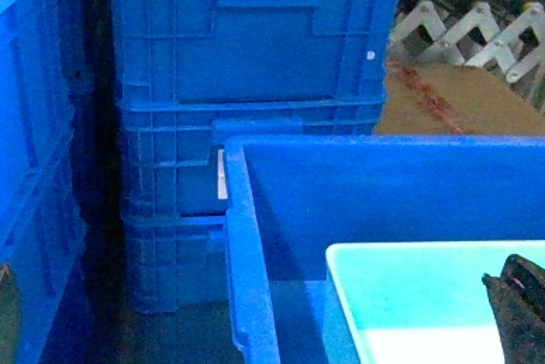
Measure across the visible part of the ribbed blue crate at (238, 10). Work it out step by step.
True size ≈ 30.1 cm
Edges: (112, 6), (394, 15)
Apparent size = √((394 − 112)² + (15 − 6)²) = 282 px
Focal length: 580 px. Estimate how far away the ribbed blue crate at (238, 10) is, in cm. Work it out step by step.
Distance from the camera = focal length × true size ÷ apparent size = 580 × 30.1 ÷ 282 = 61.9 cm
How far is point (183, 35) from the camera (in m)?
0.590
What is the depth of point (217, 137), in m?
0.643
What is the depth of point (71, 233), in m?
0.640
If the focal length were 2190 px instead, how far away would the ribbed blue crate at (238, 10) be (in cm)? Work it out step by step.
Distance from the camera = focal length × true size ÷ apparent size = 2190 × 30.1 ÷ 282 = 233.8 cm
